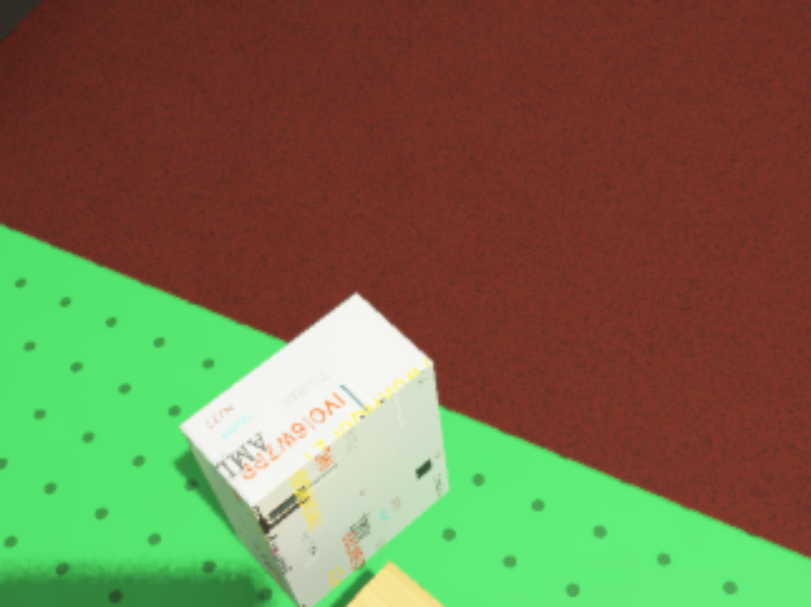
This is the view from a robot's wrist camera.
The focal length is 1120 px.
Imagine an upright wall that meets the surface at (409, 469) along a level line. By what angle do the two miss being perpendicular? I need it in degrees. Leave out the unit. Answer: 90
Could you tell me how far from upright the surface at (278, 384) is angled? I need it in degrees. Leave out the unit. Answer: 90
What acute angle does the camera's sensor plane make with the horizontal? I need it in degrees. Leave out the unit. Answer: 36
